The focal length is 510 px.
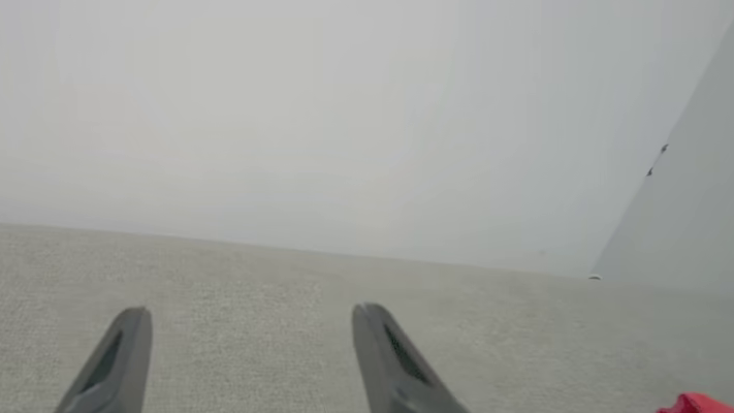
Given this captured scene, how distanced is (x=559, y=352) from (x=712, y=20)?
0.55 metres

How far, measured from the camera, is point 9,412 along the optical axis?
0.20 m

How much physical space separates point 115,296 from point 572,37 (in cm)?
57.3

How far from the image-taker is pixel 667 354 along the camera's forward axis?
1.251ft

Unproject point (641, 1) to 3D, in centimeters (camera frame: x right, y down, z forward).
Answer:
(30.1, -22.9, 64.9)

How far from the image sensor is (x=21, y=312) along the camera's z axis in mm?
256

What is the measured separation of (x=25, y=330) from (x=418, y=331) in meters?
0.24

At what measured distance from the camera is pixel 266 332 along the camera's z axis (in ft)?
0.96

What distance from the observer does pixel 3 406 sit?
0.655 feet

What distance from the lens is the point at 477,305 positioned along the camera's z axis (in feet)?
1.25

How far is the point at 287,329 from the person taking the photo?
0.30 m

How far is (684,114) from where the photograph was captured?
75.5 cm

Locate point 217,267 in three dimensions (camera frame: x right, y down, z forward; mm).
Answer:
(-105, 43, 344)

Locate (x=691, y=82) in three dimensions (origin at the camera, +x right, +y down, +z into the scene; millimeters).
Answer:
(399, -155, 734)

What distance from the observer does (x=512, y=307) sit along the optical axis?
1.276 feet
